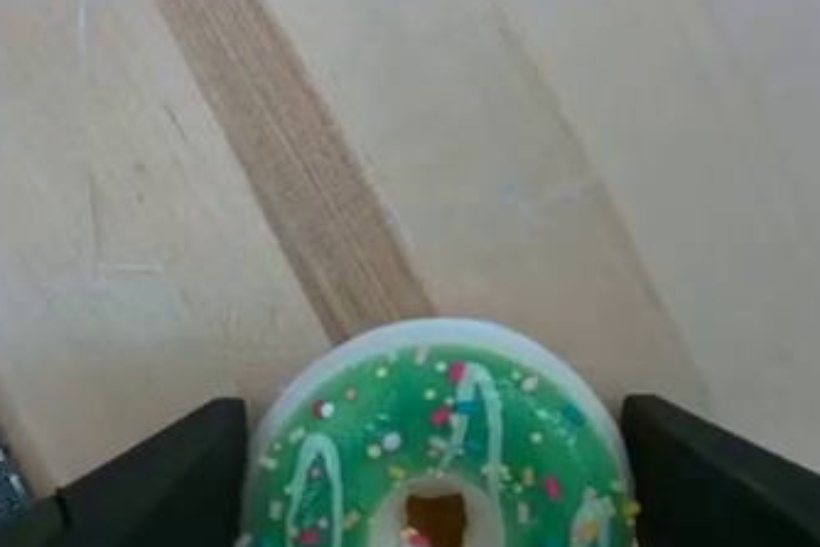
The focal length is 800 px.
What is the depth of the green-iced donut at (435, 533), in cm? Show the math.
Actual size ~ 4.3 cm
Opposite edges: (247, 504), (629, 540)
Size in the image = sqrt((629 - 247)**2 + (540 - 504)**2) = 384 px
Depth = focal length * actual size / size in the image = 800 * 4.3 / 384 = 9.0 cm
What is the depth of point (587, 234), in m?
0.104
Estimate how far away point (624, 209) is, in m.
0.104
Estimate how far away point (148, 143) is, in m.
0.104
